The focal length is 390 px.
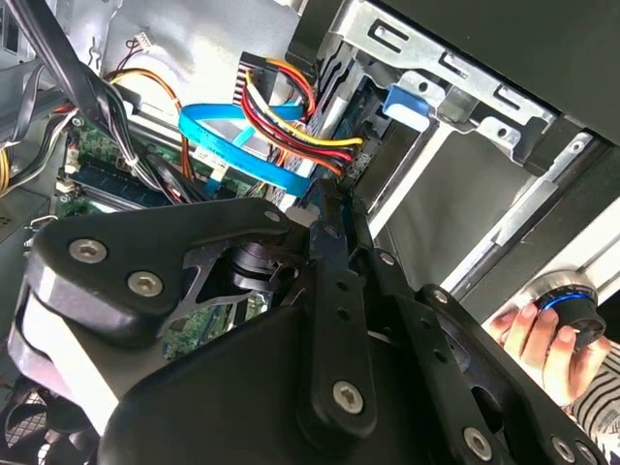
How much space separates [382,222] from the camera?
0.168 m

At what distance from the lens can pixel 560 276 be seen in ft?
1.258

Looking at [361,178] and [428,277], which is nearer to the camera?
[361,178]

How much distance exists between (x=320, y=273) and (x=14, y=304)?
36.8 cm

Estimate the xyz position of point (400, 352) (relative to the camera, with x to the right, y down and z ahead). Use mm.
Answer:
(21, 28, 88)

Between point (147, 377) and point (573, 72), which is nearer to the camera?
point (147, 377)

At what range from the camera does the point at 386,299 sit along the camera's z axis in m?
0.104

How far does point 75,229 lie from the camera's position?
0.241ft

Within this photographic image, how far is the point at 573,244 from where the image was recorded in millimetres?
371

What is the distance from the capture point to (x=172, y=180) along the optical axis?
24.8cm

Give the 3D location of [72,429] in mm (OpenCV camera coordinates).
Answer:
(-198, 167, 319)

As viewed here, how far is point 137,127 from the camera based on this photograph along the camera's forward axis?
296mm

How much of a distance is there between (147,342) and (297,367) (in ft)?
0.091

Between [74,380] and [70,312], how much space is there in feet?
0.039

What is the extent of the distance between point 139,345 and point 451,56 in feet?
0.381

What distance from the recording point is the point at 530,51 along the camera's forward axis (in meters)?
0.112

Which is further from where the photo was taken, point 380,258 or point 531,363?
point 531,363

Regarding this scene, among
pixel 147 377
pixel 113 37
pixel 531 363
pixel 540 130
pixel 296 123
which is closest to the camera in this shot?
pixel 147 377

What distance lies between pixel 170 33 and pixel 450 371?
10.97 inches

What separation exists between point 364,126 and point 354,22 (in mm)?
41

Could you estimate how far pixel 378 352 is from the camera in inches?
3.43

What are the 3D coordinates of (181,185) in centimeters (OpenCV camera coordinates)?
(-8.2, -2.9, 24.8)

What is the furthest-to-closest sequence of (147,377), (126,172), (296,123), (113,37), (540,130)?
(126,172) → (113,37) → (296,123) → (540,130) → (147,377)
